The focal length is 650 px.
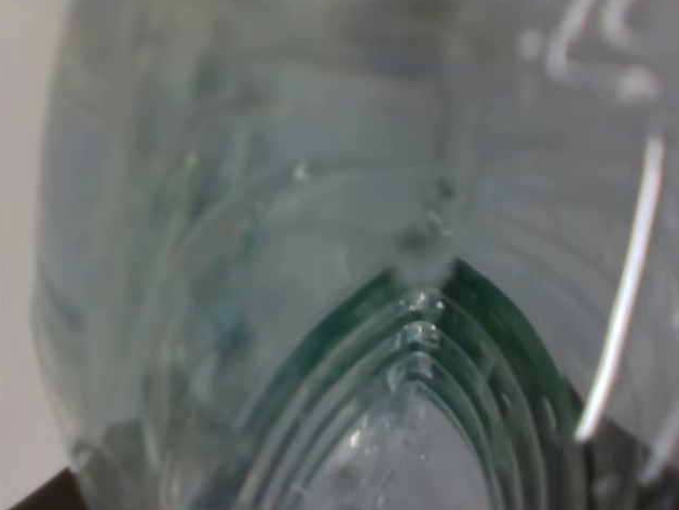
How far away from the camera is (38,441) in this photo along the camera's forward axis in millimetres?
256

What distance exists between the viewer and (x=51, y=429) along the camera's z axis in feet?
0.849

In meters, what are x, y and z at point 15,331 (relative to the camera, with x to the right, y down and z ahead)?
(-0.106, 0.025, 0.215)

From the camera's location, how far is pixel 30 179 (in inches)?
7.81

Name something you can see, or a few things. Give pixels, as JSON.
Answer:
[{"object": "green tint", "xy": [350, 320]}]

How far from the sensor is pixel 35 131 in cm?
19.4

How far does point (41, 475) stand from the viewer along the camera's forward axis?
10.53 inches

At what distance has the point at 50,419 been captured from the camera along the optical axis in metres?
0.256

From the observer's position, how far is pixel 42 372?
0.778 ft

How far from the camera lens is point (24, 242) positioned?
7.98 inches
